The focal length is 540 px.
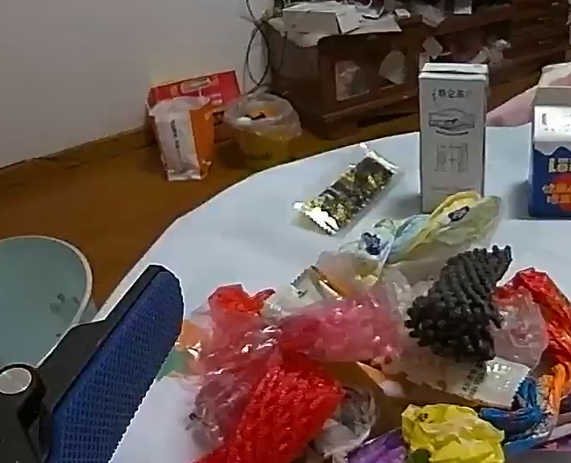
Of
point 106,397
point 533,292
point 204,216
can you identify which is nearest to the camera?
point 106,397

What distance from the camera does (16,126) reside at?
195.9 centimetres

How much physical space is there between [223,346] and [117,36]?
77.29 inches

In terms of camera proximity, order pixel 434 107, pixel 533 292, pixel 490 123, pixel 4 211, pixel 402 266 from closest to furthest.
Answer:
pixel 533 292 → pixel 402 266 → pixel 434 107 → pixel 490 123 → pixel 4 211

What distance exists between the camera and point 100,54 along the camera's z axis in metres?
1.97

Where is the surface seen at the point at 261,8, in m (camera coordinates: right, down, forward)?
(-0.124, -0.922, 2.127)

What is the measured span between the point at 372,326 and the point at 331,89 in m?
1.76

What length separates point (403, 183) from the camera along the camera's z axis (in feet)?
1.70

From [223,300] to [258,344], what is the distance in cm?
7.9

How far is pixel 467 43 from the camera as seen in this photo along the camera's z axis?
2.13 meters

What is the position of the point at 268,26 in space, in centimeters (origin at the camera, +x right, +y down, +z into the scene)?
(-8.8, -82.7, 209.6)

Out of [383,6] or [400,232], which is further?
[383,6]

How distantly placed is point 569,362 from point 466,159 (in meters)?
0.21

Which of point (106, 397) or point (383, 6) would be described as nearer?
point (106, 397)

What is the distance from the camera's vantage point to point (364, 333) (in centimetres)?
25.6

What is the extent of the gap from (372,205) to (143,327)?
0.41 meters

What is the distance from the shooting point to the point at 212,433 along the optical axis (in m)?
0.26

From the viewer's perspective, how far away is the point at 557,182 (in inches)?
16.42

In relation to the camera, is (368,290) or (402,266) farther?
(402,266)

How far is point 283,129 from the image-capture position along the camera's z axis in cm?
179.8

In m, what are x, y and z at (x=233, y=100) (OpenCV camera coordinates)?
(-0.196, -0.472, 1.944)

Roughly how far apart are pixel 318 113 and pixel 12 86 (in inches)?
48.07

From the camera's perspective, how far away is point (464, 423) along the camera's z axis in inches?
8.57
